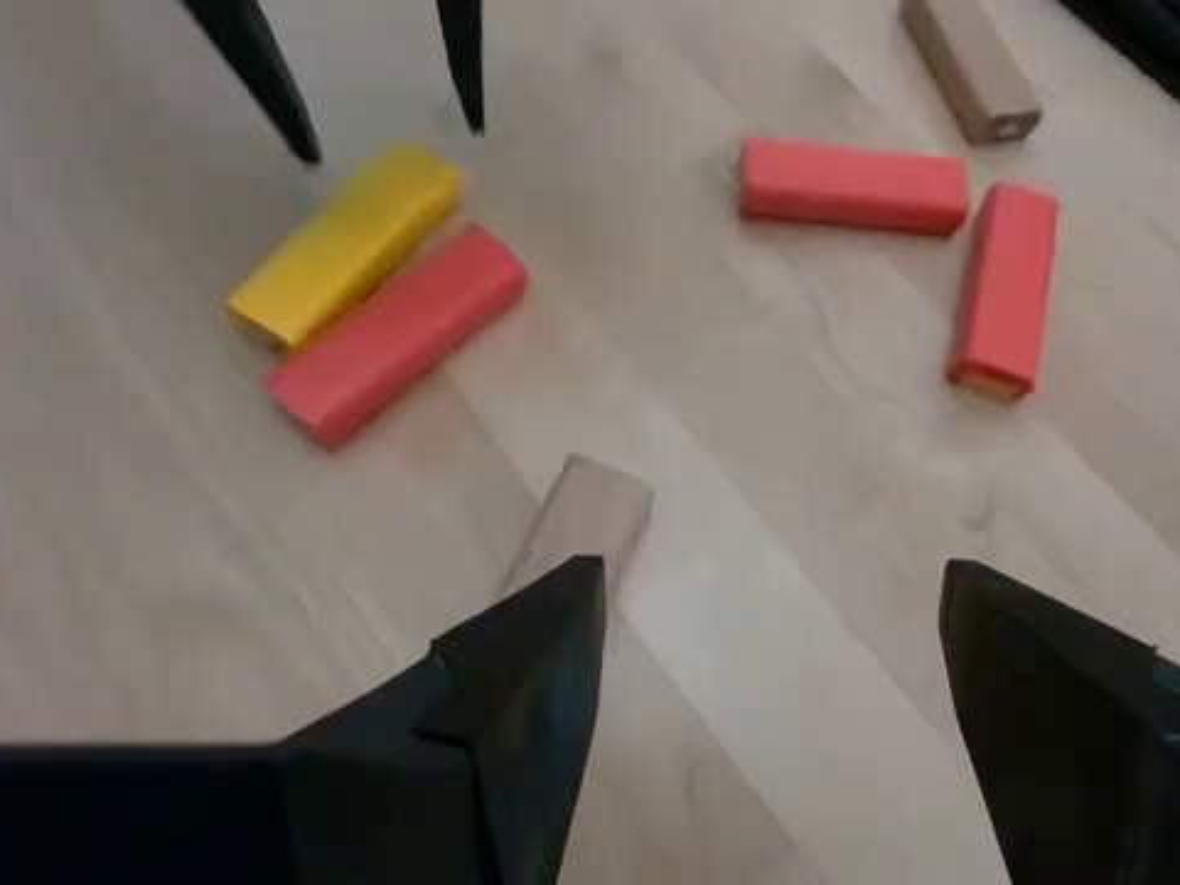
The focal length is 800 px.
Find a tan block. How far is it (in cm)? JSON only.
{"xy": [578, 522], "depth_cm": 20.2}
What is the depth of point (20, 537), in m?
0.197
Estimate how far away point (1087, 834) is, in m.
0.070
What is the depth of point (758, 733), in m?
0.198
